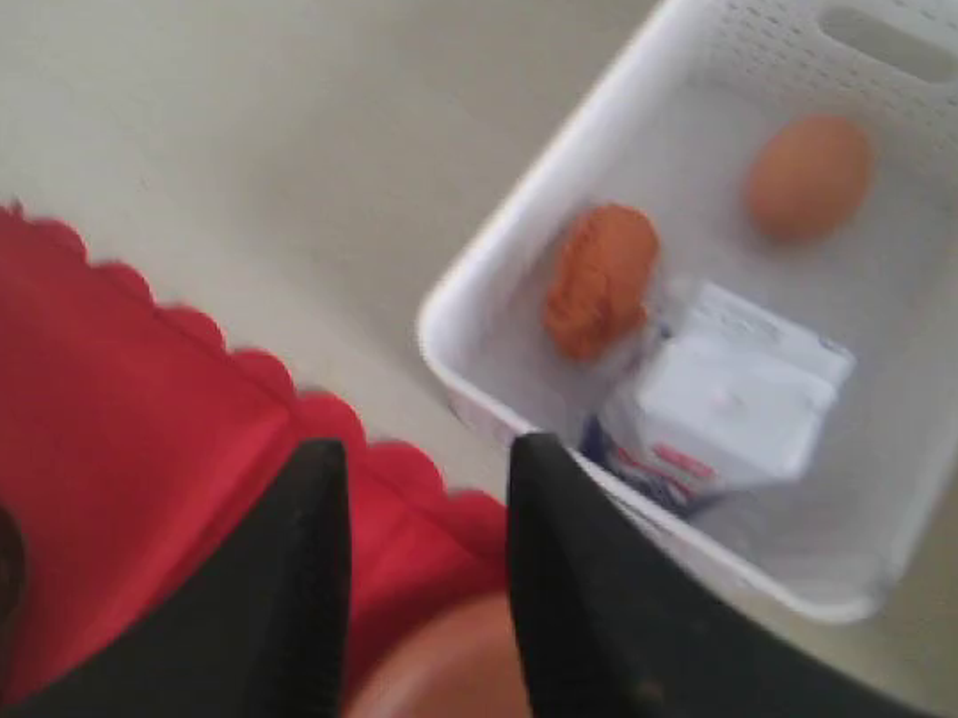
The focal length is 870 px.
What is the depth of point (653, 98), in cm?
36.2
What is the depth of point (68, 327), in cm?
36.4
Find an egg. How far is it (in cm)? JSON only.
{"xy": [811, 176], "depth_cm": 34.3}
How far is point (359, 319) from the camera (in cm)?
36.4
